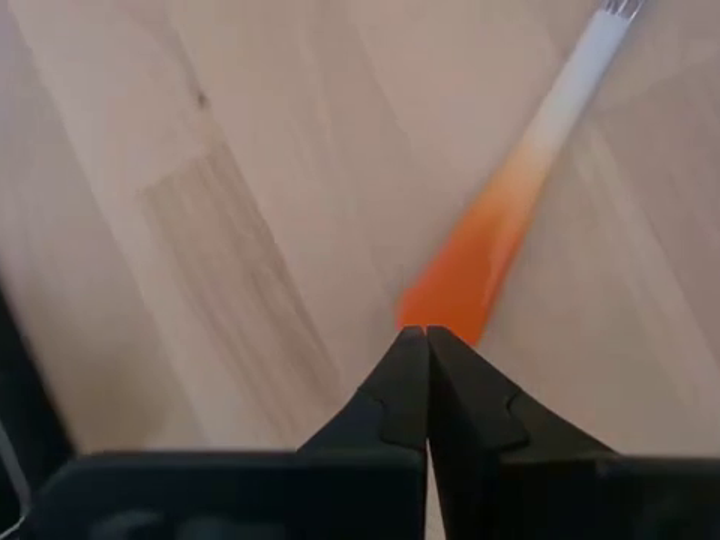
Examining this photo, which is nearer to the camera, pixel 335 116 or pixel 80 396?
pixel 335 116

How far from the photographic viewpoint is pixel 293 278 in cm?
12.9

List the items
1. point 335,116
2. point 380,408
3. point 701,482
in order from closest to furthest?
point 701,482 → point 380,408 → point 335,116

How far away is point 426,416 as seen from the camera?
0.219 ft

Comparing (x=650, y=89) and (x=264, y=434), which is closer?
(x=650, y=89)

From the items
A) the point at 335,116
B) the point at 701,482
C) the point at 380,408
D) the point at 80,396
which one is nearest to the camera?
the point at 701,482

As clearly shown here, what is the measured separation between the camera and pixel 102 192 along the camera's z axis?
143mm

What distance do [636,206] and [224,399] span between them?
116 mm

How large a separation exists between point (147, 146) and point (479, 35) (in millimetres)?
94

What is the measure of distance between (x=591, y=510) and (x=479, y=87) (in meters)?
0.096

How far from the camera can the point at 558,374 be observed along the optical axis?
11.1cm

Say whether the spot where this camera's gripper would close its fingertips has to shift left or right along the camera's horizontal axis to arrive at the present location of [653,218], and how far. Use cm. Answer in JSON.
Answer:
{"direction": "right", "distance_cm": 4.9}

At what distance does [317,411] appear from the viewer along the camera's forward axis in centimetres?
13.0

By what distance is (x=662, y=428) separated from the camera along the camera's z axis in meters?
0.105

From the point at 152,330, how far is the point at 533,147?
11.4 centimetres

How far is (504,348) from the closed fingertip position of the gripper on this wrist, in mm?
20

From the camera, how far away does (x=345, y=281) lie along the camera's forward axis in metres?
0.124

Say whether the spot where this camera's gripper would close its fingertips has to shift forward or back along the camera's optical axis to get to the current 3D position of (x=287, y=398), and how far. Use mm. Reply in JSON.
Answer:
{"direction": "forward", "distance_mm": 24}

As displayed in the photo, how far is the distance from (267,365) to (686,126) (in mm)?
115

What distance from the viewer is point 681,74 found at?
101mm

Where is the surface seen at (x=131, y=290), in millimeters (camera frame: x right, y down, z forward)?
(-66, 6, 143)

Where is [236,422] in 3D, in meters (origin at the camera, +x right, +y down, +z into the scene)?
(-0.035, 0.043, 0.138)

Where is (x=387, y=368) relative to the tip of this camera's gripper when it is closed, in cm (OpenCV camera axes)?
(-1.0, -0.2, -2.7)

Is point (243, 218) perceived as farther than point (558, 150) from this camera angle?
Yes

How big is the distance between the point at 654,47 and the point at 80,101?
150 mm

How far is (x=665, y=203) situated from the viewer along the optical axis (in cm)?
10.2

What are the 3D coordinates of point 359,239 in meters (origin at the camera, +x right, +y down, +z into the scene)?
(0.000, -0.008, 0.123)
